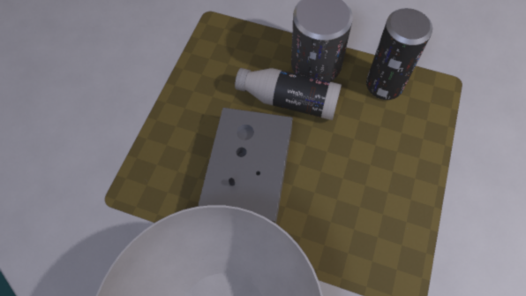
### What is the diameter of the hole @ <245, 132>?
2.2 centimeters.

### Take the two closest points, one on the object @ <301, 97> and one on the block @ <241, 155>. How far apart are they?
1.8 centimeters.

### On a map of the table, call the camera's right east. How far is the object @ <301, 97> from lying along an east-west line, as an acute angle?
17 deg.

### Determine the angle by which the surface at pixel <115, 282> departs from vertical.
14 deg.

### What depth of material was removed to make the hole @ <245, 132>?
1.1 centimeters.

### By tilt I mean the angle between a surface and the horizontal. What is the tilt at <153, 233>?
79 deg.

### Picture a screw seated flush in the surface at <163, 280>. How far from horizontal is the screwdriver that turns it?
35 deg.

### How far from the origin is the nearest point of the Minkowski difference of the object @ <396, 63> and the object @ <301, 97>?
4.3 centimeters.

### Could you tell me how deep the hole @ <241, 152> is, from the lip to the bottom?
1.7 centimeters.

